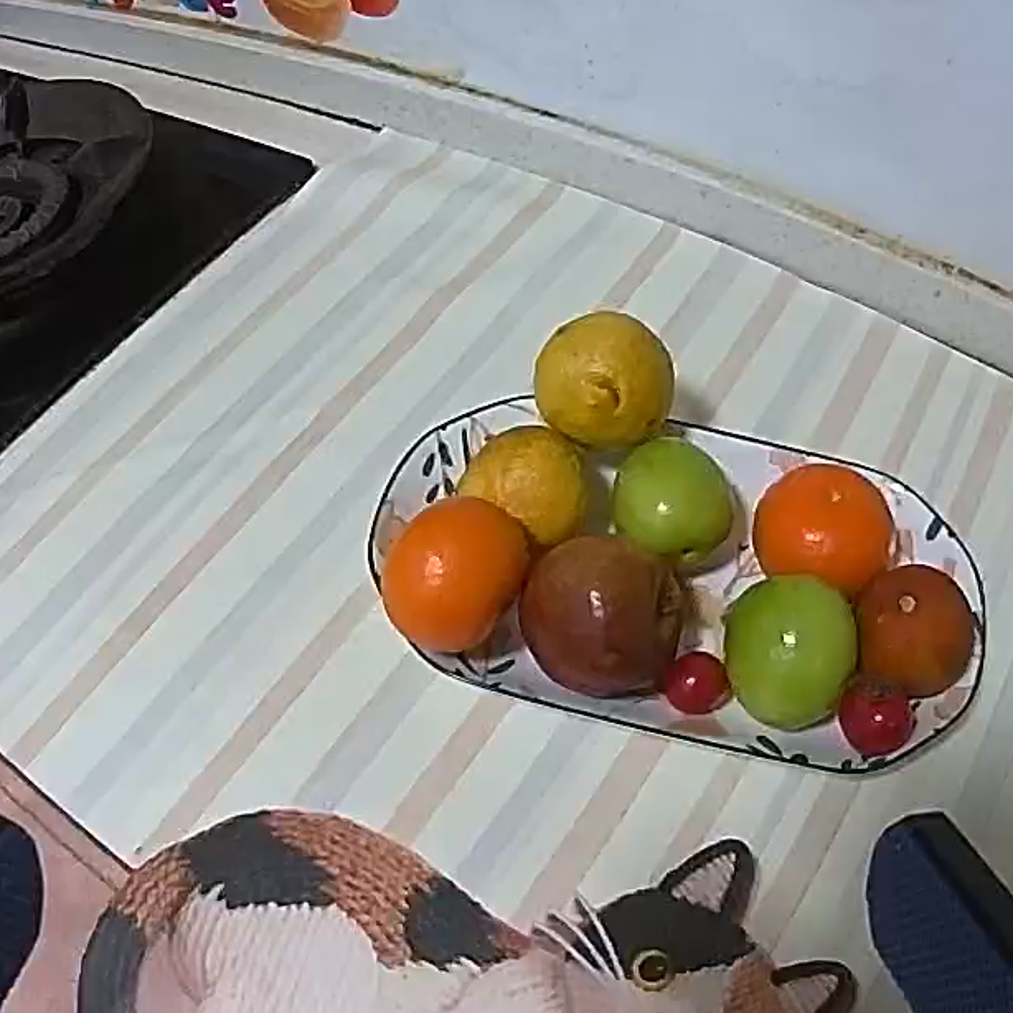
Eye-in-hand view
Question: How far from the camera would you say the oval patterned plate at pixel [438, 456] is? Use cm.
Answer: The depth is 48.2 cm.

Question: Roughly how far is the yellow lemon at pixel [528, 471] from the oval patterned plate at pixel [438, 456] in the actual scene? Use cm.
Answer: ~6.9 cm

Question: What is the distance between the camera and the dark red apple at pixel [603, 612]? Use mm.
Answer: About 379 mm.

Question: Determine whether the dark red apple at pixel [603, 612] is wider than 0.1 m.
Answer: No

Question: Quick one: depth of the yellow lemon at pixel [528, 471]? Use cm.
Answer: The depth is 42.6 cm.

